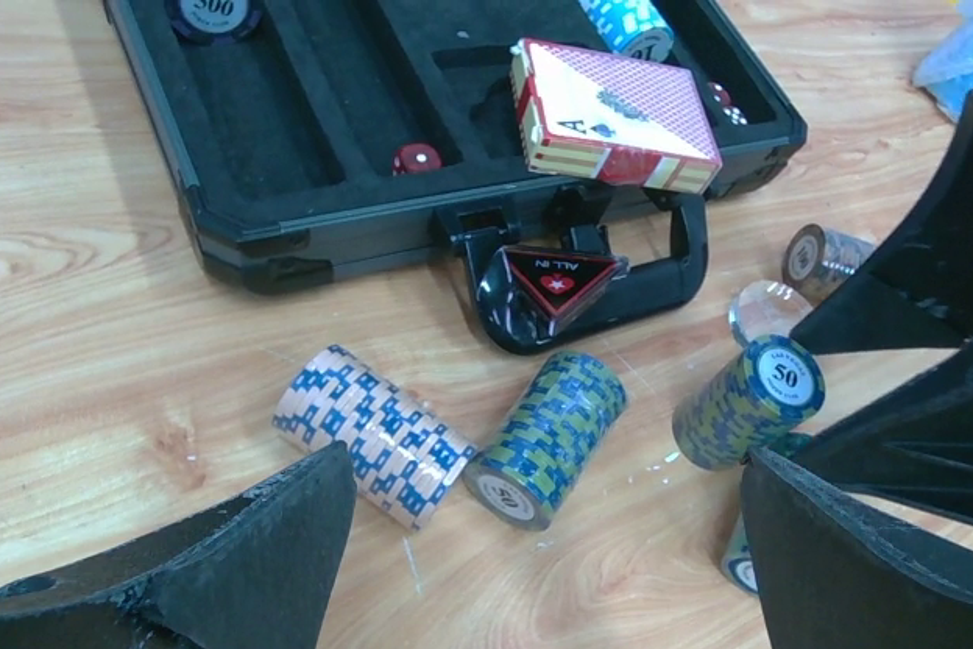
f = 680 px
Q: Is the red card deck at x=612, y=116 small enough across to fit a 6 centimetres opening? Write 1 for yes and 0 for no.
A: 0
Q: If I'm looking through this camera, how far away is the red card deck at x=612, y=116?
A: About 30.3 centimetres
